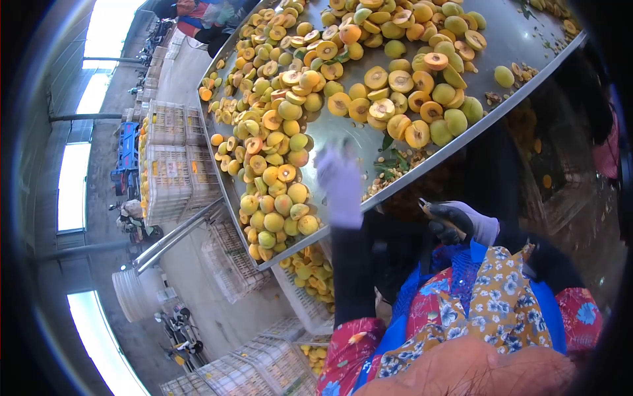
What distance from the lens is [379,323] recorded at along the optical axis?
29.9 centimetres

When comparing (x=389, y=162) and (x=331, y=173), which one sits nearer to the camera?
(x=331, y=173)

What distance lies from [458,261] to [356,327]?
0.647ft

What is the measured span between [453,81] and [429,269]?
0.43 m

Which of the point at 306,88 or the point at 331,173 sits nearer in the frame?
the point at 331,173

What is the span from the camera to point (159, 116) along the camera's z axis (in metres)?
0.88

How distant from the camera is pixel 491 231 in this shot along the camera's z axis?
28.0 centimetres

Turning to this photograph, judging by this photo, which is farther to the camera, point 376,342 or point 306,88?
point 306,88

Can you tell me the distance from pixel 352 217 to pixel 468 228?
22.5 cm

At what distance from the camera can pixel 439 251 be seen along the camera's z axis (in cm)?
41.2

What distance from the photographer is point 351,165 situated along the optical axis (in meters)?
0.34

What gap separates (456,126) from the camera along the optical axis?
0.35m

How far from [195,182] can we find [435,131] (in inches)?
45.48

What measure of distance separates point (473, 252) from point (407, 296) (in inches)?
5.12

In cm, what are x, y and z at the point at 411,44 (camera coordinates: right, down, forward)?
(23.7, -41.7, 39.9)

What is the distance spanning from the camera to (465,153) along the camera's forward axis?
462 mm

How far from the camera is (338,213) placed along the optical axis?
13.54 inches

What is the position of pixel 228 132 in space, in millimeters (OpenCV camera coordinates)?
(-458, -300, 839)

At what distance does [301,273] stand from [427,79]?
2.918 ft

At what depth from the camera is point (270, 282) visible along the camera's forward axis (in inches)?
52.59

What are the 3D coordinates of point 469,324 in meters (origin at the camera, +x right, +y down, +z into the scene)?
(0.130, 0.116, 0.119)
